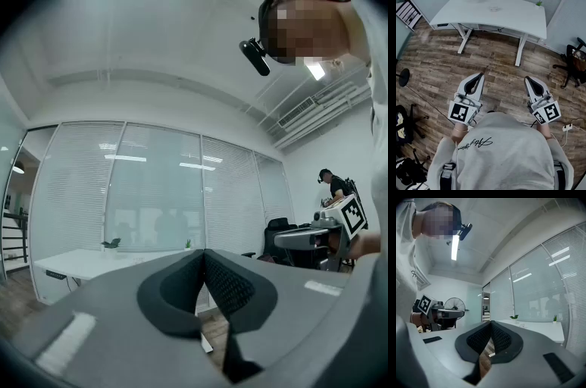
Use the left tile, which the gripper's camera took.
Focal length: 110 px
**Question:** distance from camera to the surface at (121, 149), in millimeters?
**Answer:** That's 1183mm.

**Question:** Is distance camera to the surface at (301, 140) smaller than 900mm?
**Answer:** No.

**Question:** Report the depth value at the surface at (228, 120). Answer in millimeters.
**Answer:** 1941mm.

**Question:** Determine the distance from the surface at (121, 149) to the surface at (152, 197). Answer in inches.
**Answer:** Around 26.8in.

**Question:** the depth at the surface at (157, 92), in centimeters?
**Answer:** Roughly 155.2cm from the viewpoint.

